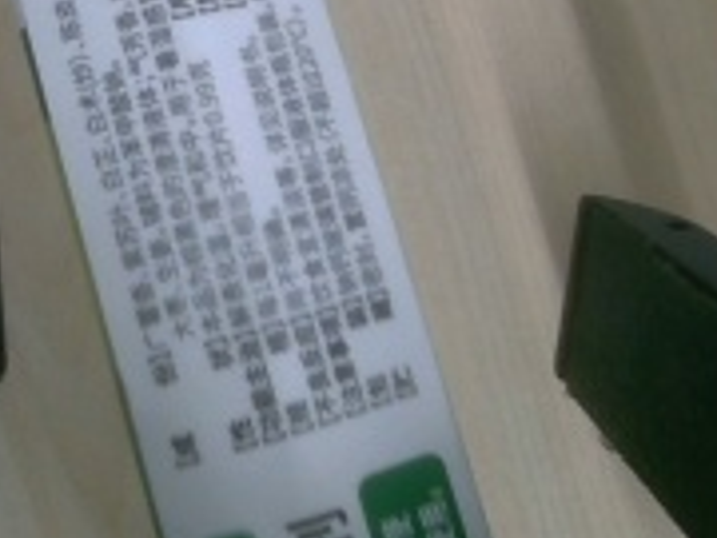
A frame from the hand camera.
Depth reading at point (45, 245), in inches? Close to 6.3 inches.
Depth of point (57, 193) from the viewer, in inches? Approximately 6.4 inches.
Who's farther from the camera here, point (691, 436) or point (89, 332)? Point (89, 332) is deeper.
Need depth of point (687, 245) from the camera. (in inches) That's 3.8 inches.
